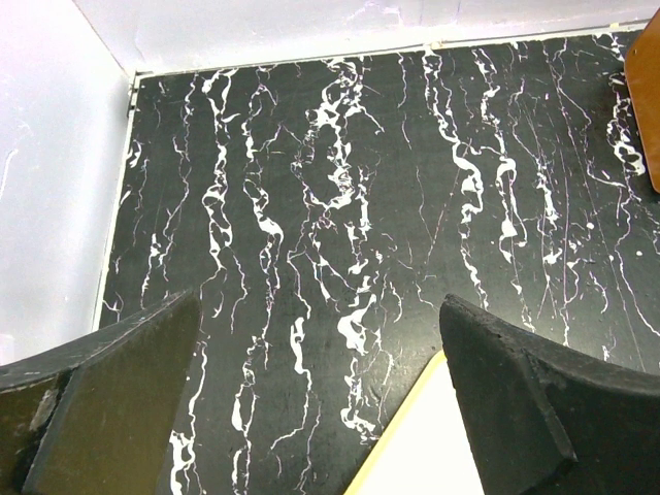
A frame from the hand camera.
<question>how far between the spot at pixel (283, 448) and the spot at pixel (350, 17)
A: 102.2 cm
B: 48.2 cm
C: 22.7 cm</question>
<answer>B</answer>
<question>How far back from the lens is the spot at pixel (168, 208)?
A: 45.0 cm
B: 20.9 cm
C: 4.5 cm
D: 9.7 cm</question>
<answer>A</answer>
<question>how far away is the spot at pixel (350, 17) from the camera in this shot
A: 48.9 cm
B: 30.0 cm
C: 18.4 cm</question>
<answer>A</answer>
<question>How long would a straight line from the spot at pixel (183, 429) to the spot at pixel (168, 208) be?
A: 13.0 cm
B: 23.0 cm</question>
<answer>B</answer>
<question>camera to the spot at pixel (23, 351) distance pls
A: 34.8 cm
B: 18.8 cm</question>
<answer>A</answer>
